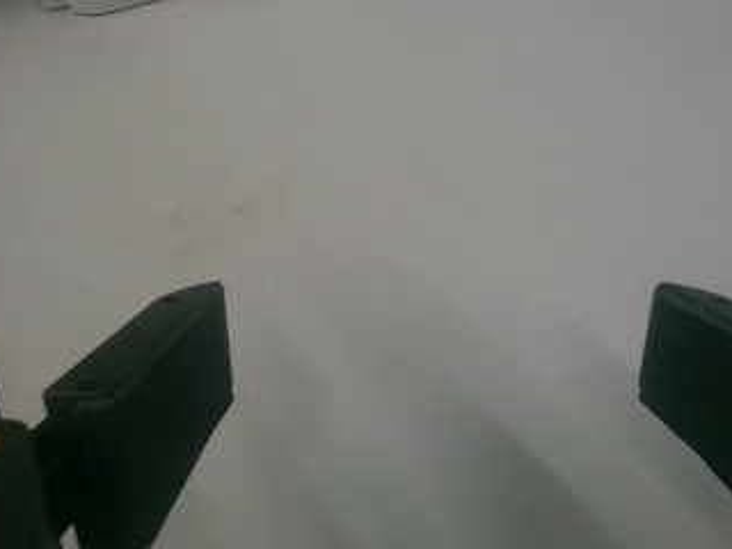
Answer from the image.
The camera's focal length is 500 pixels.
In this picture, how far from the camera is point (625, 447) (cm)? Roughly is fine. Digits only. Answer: 12
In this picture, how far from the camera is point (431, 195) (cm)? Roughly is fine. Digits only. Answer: 19
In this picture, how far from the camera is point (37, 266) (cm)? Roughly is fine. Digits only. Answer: 17
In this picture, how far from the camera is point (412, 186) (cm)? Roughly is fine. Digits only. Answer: 19
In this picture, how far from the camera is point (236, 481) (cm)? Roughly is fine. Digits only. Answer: 12
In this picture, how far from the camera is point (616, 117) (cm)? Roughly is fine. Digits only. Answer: 21
